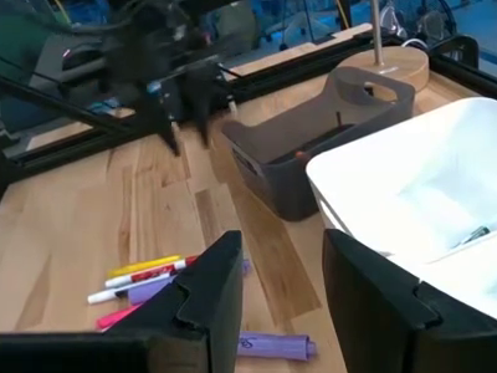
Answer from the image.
I need the approach-axis distance from the fingertips to the purple marker at 259,345. Report lengths in m. Reply in plain English.
The purple marker at 259,345 is 0.153 m ahead.

how far is the red marker at 121,281 off the gripper line vertically in the hand cam
Report lengths in m. Reply in plain English.
0.191 m down in the tool frame.

Would moving the gripper 0.5 m in its pointing direction leave it still before the red marker at 121,281? True or false?
False.

